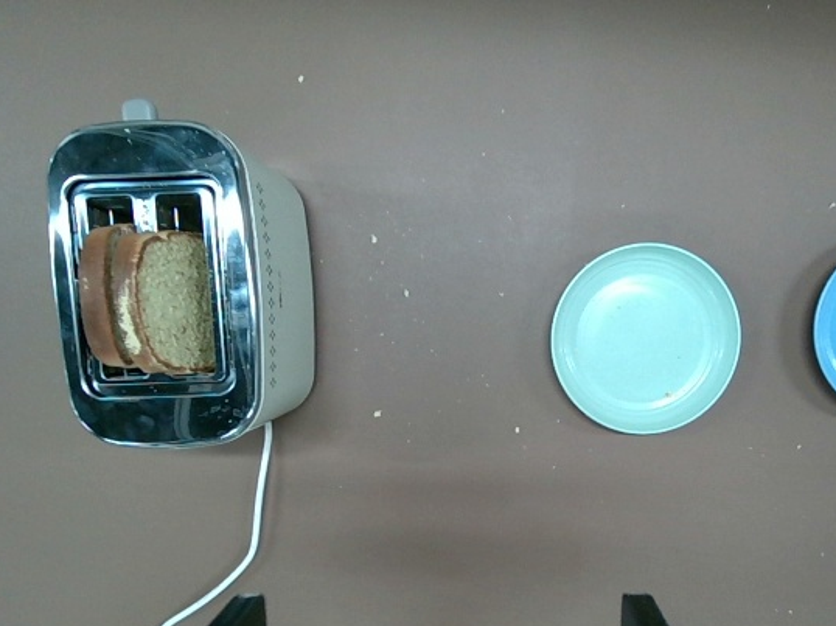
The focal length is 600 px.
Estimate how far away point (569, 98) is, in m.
0.620
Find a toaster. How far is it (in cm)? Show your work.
Position in the image: (148, 171)
Endpoints: (167, 120), (199, 444)
Size in the image = sqrt((199 - 167)**2 + (444 - 120)**2) = 326 px
Physical size ~ 24.7 cm
Distance = focal length * physical size / size in the image = 600 * 24.7 / 326 = 45.5 cm
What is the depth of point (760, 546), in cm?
67.5
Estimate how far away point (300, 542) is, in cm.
66.7
